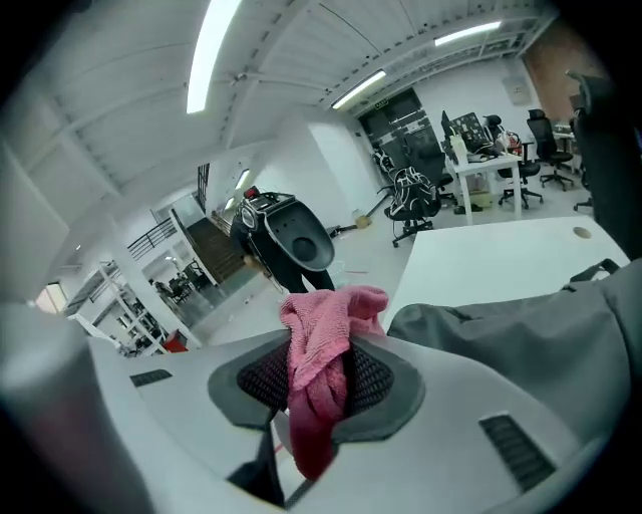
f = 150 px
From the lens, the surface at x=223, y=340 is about 1.84 meters away.
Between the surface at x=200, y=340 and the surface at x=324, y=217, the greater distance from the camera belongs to the surface at x=324, y=217.
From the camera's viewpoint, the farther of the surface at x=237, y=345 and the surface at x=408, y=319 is the surface at x=408, y=319.
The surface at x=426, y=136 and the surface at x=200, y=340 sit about 6.97 meters from each other.
